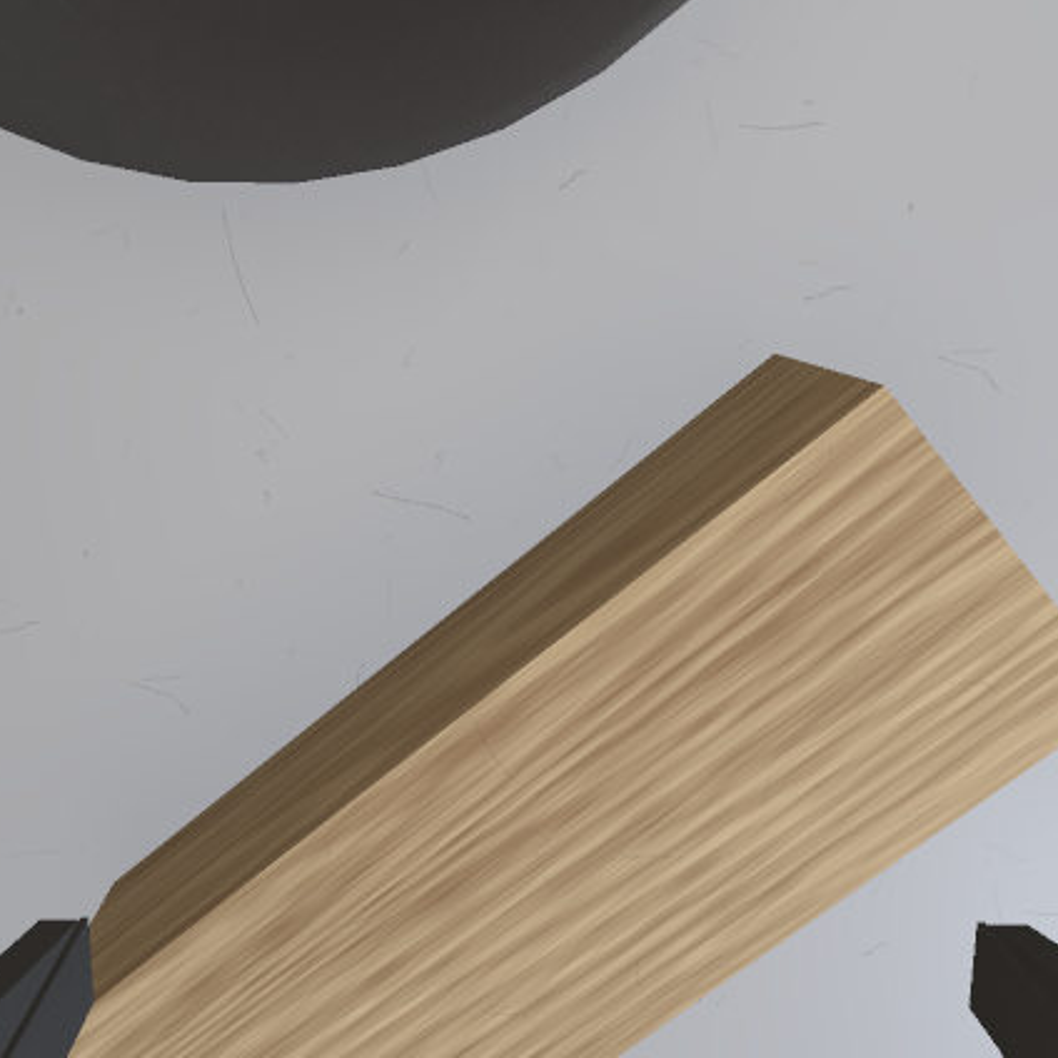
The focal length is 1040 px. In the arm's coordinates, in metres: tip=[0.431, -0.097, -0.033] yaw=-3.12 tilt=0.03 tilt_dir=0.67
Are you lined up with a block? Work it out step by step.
Block: pixel (615, 759)
Going straight down, the gripper lands at: (521, 859)
Offset right in the picture ~ 0.012 m
Offset up in the picture ~ 0.015 m
Picture right, in the arm's axes = (cos(yaw), sin(yaw)) = (cos(-3.12), sin(-3.12)) = (-1.000, -0.022)
Picture up, in the arm's axes = (-sin(yaw), cos(yaw)) = (0.022, -1.000)
Move = offset right * picture right + offset up * picture up = 0.012 * (-1.000, -0.022) + 0.015 * (0.022, -1.000) = (-0.012, -0.015) m
New position = tip + move = (0.431, -0.097) + (-0.012, -0.015) = (0.419, -0.112) m
Distance to move = sqrt((-0.012)**2 + (-0.015)**2) = 0.019 m
Lined up (within 0.02 m)? 0.019 < 0.02, so yes
